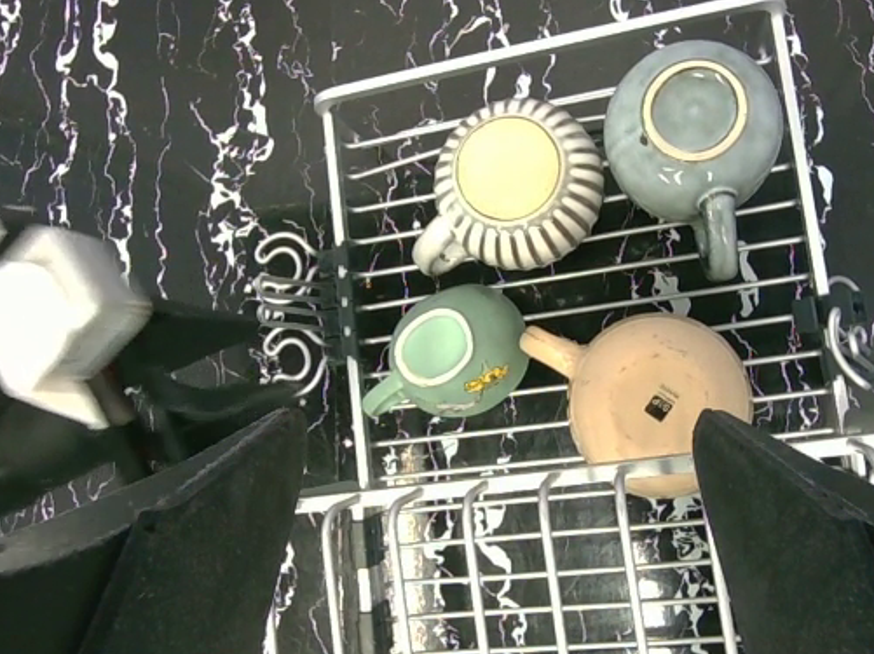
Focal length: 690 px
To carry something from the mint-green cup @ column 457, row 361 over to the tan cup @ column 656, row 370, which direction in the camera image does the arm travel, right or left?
Right.

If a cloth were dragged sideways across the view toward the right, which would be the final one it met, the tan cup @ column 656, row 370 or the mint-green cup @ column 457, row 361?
The tan cup.

